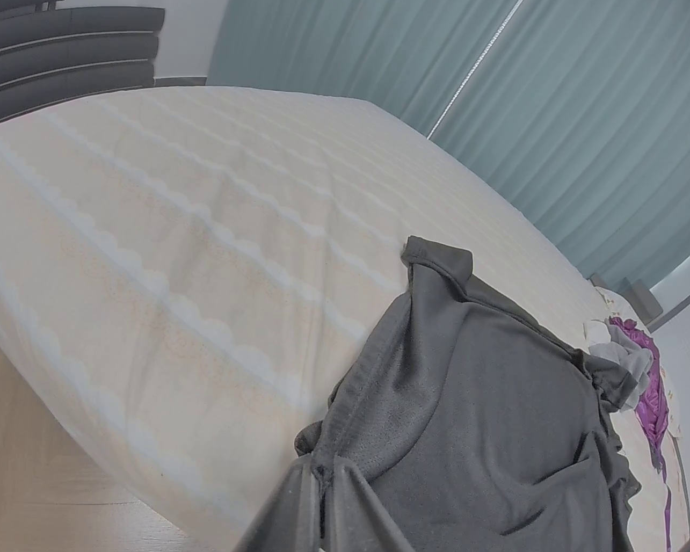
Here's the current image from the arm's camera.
Along the viewing direction, how far away is the spot at (254,171)? That's 0.311 meters.
is the spot at (197,98) closer than 0.3 meters to the camera
(Y/N) N.
Estimate the real-world distance between the spot at (179,405) and the spot at (254,171). Approximately 0.269 meters.
